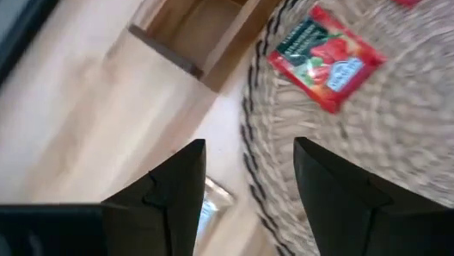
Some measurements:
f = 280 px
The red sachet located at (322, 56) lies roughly 15.7cm from the fingertips.
